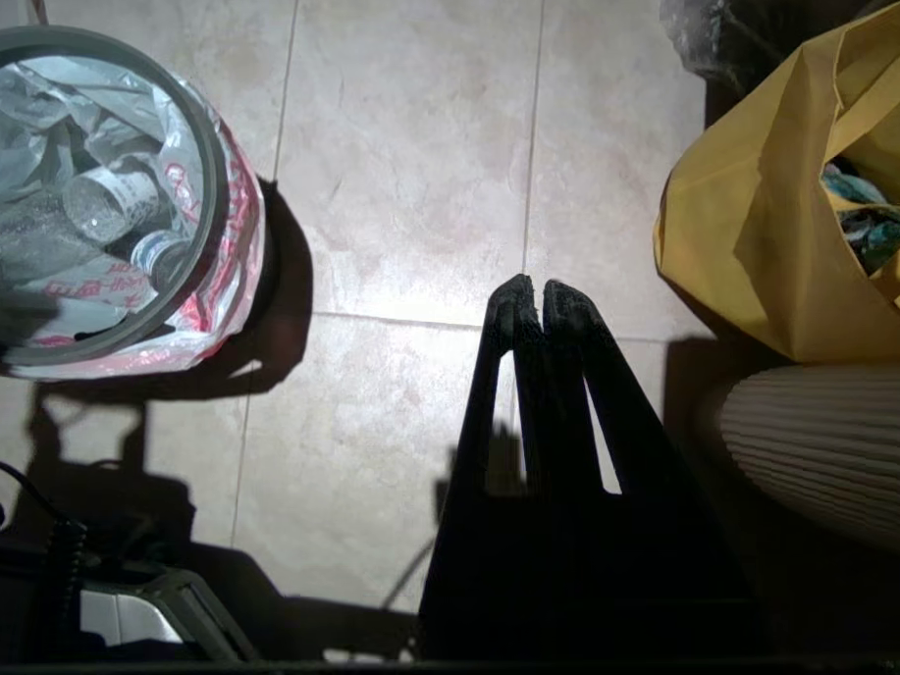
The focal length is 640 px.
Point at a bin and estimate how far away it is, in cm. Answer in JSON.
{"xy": [218, 165], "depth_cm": 47.7}
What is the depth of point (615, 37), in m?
0.79
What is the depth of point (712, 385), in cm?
75.1
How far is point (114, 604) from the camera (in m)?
0.46
